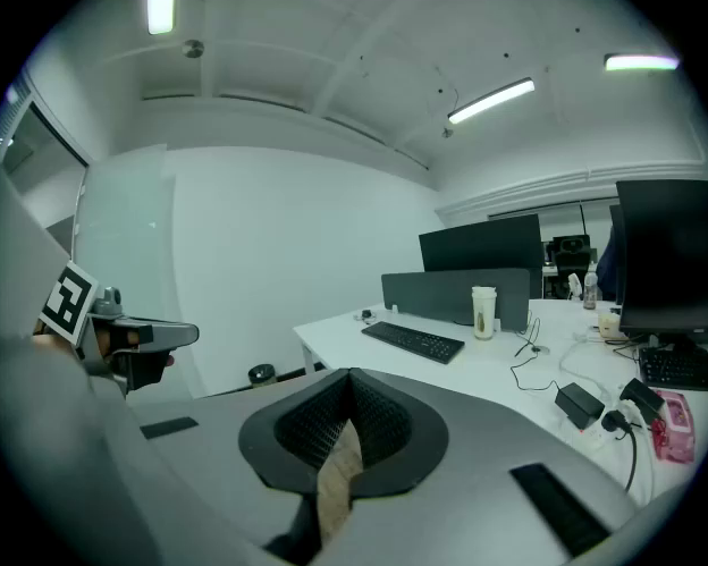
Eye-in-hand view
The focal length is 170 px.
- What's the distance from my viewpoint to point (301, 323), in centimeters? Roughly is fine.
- ~166 centimeters
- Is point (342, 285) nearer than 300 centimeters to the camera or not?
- yes
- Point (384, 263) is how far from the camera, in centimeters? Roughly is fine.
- ~230 centimeters
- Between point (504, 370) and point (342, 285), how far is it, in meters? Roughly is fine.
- ~1.69 meters
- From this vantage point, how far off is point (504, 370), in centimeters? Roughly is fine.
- ~36 centimeters
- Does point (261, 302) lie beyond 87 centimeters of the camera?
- yes
